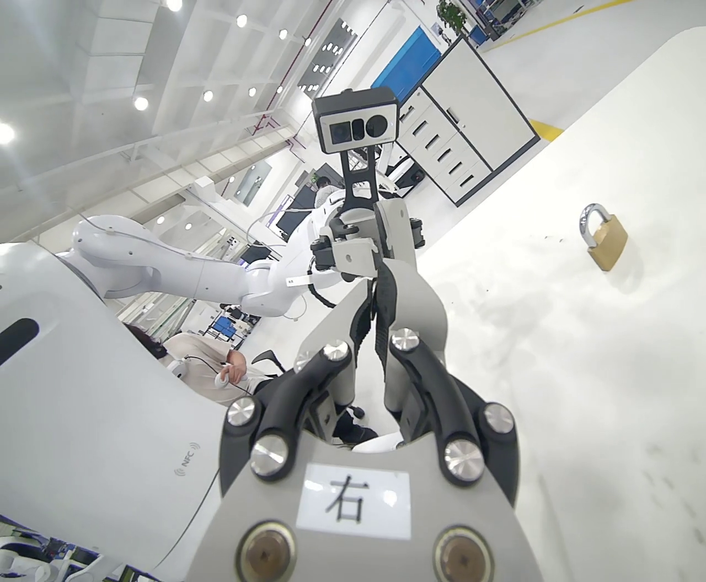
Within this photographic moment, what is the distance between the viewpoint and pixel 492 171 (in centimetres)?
202.2

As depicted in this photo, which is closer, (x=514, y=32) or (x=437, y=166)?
(x=437, y=166)

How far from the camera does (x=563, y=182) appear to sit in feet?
1.199

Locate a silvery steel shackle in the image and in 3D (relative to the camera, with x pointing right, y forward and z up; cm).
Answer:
(584, 224), at (22.8, 25.5, 5.2)

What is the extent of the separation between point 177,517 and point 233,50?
6029mm

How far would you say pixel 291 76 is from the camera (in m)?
5.667

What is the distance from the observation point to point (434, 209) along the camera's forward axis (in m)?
2.659

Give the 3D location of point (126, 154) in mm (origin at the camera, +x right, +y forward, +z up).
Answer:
(-3536, 3672, 1850)

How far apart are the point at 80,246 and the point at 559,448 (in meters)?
0.652

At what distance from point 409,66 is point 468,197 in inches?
41.56

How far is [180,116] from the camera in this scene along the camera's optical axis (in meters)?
4.207

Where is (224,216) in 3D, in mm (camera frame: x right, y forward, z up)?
(-2660, 5112, 1191)

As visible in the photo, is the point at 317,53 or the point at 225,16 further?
the point at 317,53

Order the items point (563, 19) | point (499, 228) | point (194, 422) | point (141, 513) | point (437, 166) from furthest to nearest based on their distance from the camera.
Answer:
point (563, 19)
point (437, 166)
point (499, 228)
point (194, 422)
point (141, 513)

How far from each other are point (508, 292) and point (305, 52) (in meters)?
7.097

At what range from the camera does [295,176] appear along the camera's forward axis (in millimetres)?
6124

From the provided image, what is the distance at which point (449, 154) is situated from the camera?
2.000 m

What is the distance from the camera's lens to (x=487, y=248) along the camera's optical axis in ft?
1.385
